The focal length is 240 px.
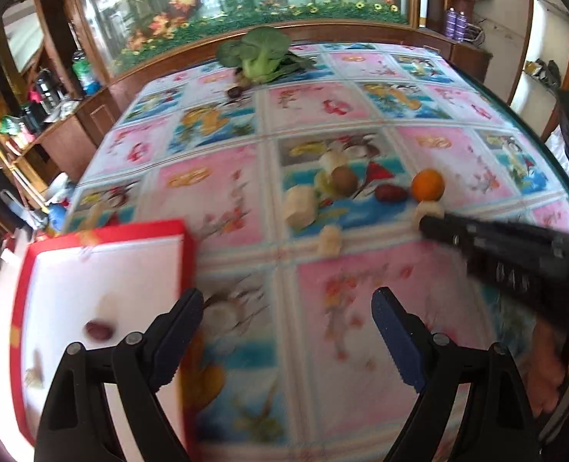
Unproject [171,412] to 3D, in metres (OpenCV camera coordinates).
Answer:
(-0.075, 0.121, 0.109)

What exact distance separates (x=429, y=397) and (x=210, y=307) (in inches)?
5.66

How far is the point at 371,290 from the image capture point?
0.487ft

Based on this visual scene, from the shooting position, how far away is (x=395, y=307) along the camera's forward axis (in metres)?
0.086

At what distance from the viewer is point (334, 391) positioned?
0.116 meters

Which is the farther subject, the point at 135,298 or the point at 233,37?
the point at 233,37

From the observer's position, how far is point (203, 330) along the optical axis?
0.479 feet

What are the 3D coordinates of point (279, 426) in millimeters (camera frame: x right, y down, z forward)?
(-3, 118, 107)

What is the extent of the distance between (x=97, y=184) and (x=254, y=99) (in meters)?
0.255

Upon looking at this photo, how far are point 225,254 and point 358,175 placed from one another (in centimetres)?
13.4

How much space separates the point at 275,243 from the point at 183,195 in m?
0.110

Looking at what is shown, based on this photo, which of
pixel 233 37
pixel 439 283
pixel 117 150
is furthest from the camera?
pixel 233 37

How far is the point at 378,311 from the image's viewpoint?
0.098 meters

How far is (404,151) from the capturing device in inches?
8.48

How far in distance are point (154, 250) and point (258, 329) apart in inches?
4.30

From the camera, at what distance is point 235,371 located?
0.129 m

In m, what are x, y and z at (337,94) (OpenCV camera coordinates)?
(0.074, -0.193, 0.290)

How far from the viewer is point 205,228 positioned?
191 mm

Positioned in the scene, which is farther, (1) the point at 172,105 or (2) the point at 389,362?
(1) the point at 172,105

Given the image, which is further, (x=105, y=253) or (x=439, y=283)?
(x=105, y=253)

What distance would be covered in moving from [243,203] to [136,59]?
4.147 ft

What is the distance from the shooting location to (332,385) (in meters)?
0.118

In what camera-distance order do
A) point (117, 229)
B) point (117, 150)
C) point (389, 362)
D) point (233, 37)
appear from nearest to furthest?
point (389, 362)
point (117, 229)
point (117, 150)
point (233, 37)
